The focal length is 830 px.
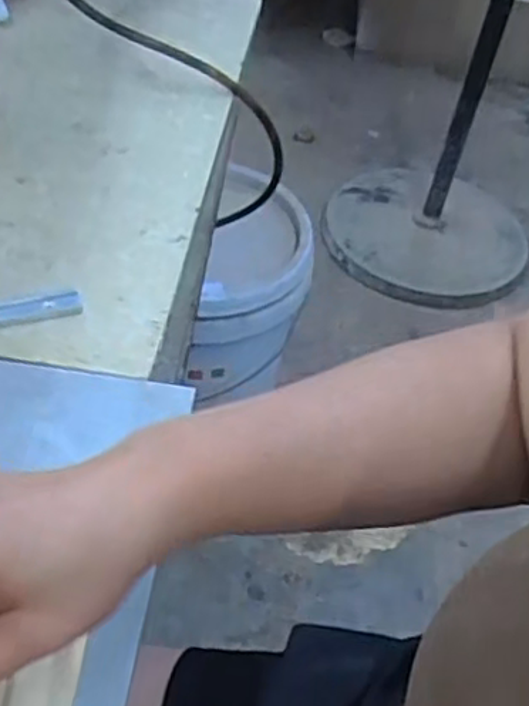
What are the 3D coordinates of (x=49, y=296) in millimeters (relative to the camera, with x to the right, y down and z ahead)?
(-140, -36, 528)

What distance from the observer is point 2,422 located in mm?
465

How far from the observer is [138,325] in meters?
0.526

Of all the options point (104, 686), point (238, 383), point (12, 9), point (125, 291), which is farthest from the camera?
point (238, 383)

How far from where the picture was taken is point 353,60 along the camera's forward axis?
2.106 meters

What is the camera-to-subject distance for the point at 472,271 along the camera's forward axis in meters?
1.653

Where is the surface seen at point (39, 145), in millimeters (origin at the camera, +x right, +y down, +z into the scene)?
(-174, -160, 630)

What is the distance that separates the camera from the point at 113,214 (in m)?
0.592

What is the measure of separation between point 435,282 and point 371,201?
0.809 feet

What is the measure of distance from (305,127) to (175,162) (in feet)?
4.360

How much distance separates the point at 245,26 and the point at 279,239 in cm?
30.5

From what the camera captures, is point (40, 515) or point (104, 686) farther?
point (104, 686)

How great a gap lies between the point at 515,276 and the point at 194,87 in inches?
45.25

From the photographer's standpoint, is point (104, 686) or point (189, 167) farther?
point (189, 167)

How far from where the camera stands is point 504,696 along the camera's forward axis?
20.8 cm

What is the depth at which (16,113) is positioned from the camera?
0.651 metres

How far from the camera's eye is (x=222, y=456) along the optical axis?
0.948 feet

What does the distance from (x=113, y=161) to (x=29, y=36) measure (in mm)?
215

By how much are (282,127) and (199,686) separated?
1.563 m

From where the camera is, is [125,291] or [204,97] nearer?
[125,291]

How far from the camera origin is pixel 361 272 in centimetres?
160.3

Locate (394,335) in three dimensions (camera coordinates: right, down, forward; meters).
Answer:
(0.240, -0.033, 1.551)

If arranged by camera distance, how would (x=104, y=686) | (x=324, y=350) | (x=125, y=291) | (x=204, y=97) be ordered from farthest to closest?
(x=324, y=350), (x=204, y=97), (x=125, y=291), (x=104, y=686)
